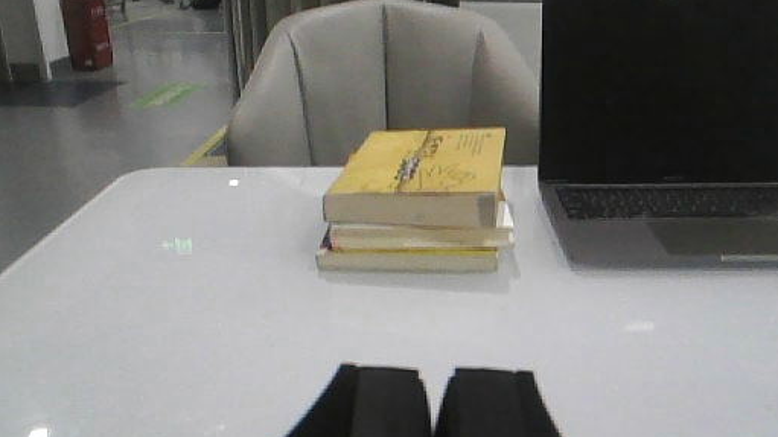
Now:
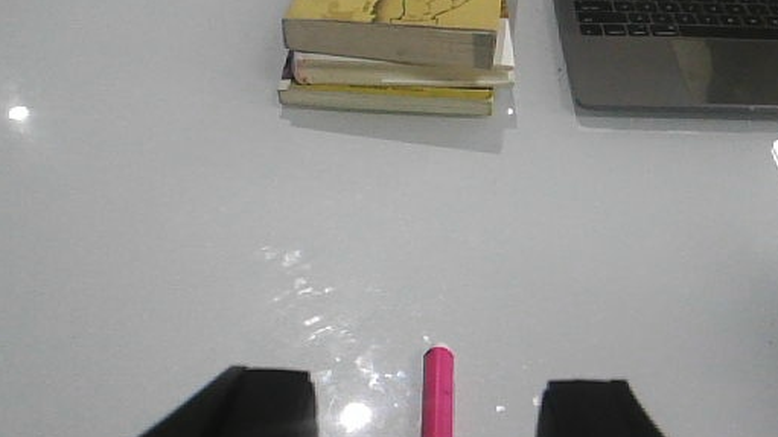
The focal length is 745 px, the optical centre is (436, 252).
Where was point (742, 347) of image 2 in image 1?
[742, 411]
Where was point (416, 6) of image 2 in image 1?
[430, 184]
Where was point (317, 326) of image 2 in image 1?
hidden
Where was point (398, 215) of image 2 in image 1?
[420, 333]
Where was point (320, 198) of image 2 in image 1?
[351, 324]
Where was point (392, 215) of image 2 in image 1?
[415, 333]
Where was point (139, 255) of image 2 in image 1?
[191, 363]
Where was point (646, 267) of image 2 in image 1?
[645, 360]
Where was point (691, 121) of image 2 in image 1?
[672, 269]
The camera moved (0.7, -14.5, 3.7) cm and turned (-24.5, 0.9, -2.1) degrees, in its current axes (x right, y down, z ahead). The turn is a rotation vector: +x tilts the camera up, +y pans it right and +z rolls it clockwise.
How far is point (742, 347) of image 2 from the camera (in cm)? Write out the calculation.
In image 1: (742, 411)
Lens distortion: small
Corrected for the turn = (742, 411) rotated by (24.5, -0.9, 2.1) degrees = (728, 99)
Shift in y = 99 - 347 = -248 px
Pixels from centre = 99 - 252 = -153 px
Depth = (focal length × move down - pixels from centre × move ahead) / shift = (745 × (-14.5) - (-153) × 3.7) / (-248) = (-10802.5 - (-566.1)) / (-248) = -10236.4 / (-248) = 41.3 cm
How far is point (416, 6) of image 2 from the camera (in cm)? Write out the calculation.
In image 1: (430, 184)
Lens distortion: small
Corrected for the turn = (430, 184) rotated by (24.5, -0.9, 2.1) degrees = (426, -174)
Shift in y = -174 - 6 = -180 px
Pixels from centre = -174 - 252 = -426 px
Depth = (focal length × move down - pixels from centre × move ahead) / shift = (745 × (-14.5) - (-426) × 3.7) / (-180) = (-10802.5 - (-1576.2)) / (-180) = -9226.3 / (-180) = 51.3 cm
